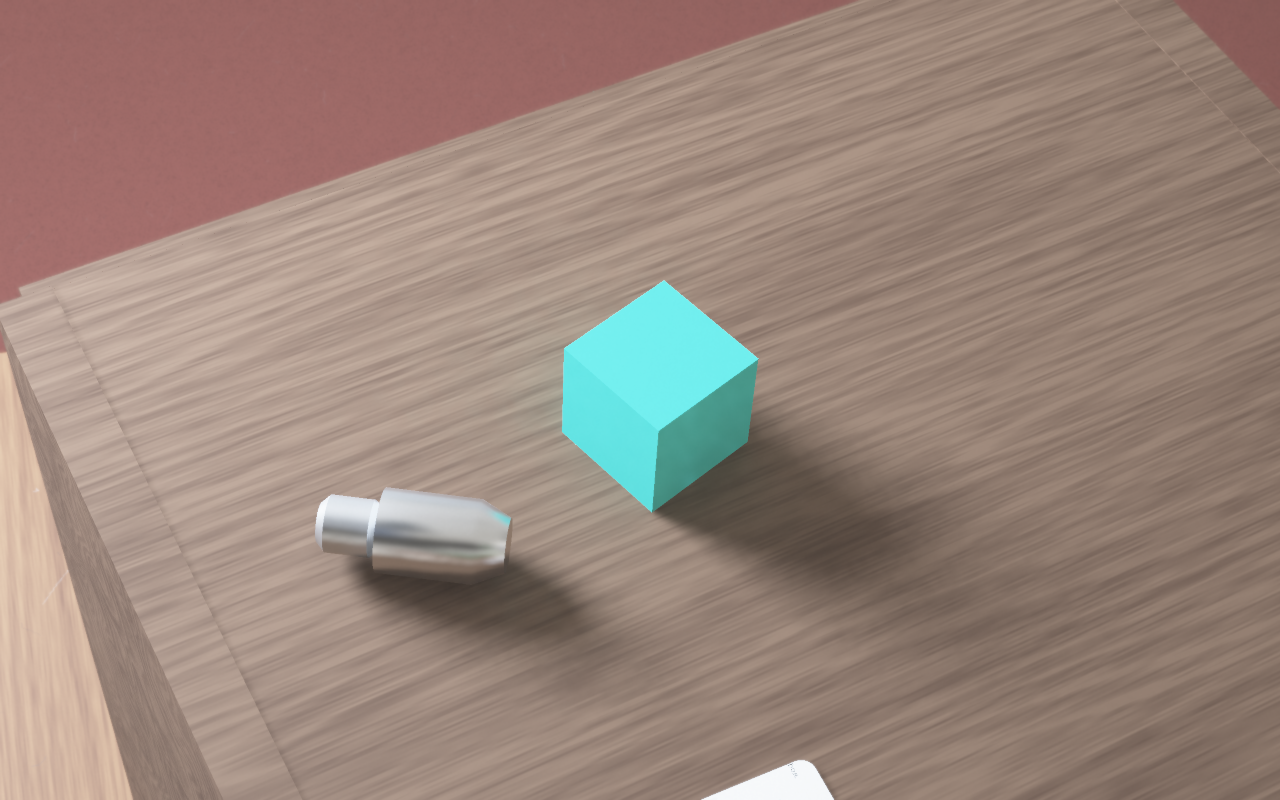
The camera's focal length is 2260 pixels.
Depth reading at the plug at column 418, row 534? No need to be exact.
Its depth is about 496 millimetres.
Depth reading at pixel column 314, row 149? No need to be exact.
Its depth is about 1848 millimetres.
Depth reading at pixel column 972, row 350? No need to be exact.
Its depth is about 559 millimetres.
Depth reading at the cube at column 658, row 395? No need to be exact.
Its depth is about 506 millimetres.
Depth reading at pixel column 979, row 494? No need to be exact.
Its depth is about 531 millimetres.
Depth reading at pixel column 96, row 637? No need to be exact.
Its depth is about 639 millimetres.
